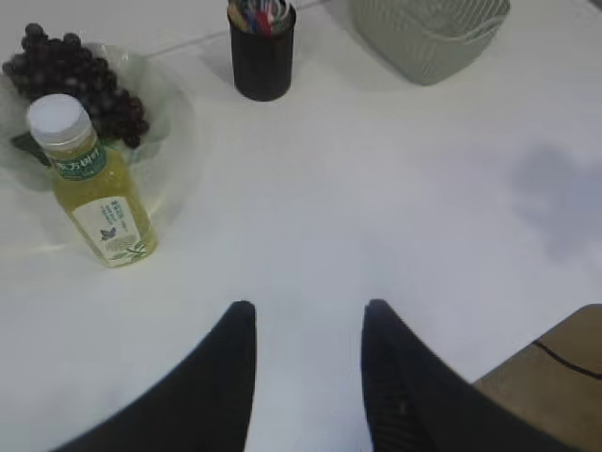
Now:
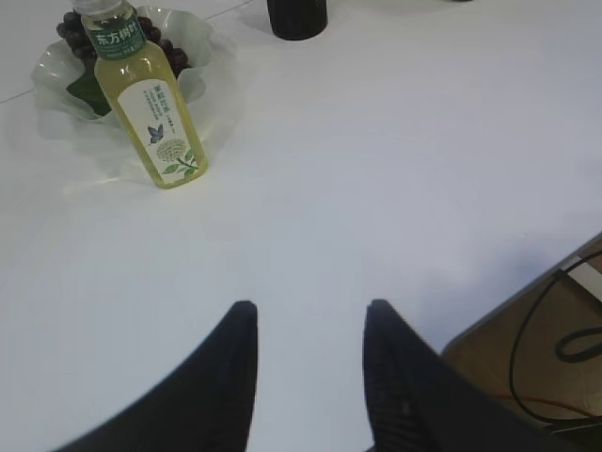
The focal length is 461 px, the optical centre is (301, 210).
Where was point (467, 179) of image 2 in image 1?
[397, 296]
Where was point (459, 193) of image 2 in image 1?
hidden
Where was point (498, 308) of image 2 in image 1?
hidden
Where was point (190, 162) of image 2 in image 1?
[139, 249]
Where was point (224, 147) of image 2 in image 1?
[175, 223]
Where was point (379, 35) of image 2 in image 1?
[339, 110]
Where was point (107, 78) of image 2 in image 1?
[64, 194]
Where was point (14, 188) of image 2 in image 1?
out of view
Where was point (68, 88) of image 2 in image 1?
[12, 141]
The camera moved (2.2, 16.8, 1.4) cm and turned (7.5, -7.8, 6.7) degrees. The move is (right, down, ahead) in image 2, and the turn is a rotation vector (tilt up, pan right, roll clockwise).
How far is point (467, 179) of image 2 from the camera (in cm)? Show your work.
Same point in image 1: (397, 296)
Lens distortion: small
Corrected for the turn = (397, 296) rotated by (-7.5, 7.8, -6.7) degrees = (483, 349)
Disparity in y = 349 - 179 = 170 px
Pixels from centre = 349 - 210 = 139 px
Depth = (focal length · move down - pixels from centre · move ahead) / disparity = (461 · 16.8 - 139 · 1.4) / 170 = (7744.8 - 194.6) / 170 = 7550.2 / 170 = 44.4 cm
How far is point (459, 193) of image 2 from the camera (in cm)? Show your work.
Same point in image 1: hidden, so can't triangulate
Estimated depth ≈ 44.0 cm
